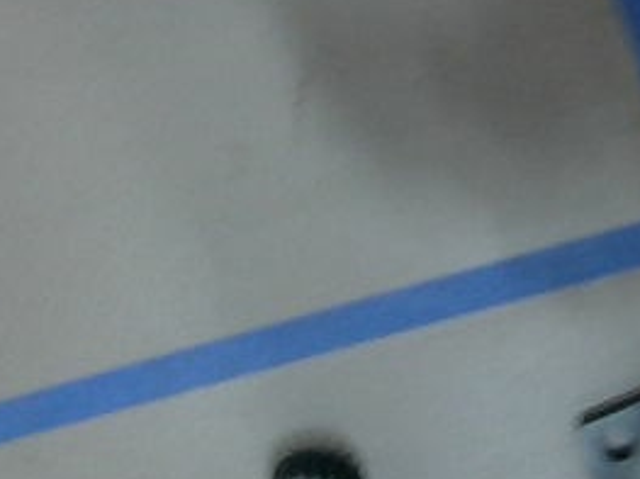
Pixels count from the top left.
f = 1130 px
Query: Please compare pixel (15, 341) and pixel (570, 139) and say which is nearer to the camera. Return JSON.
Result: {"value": "pixel (570, 139)"}
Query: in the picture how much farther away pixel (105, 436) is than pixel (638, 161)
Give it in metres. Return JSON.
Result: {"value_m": 0.043}
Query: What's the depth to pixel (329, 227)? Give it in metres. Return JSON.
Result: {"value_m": 0.235}
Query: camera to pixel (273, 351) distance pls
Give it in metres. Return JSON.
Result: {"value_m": 0.247}
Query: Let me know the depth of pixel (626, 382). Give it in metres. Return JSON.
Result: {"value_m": 0.236}
